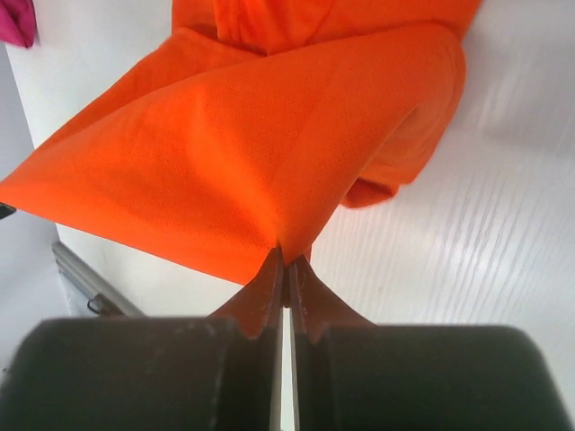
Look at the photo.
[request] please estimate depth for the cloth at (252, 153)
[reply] Measured from the camera, the cloth at (252, 153) is 15 centimeters away.
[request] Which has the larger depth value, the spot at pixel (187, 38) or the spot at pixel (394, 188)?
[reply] Comparing the spot at pixel (187, 38) with the spot at pixel (394, 188), the object at greater depth is the spot at pixel (187, 38).
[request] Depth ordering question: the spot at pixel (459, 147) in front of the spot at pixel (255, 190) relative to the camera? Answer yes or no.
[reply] no
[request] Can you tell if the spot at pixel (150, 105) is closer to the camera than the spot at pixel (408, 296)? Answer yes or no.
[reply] yes
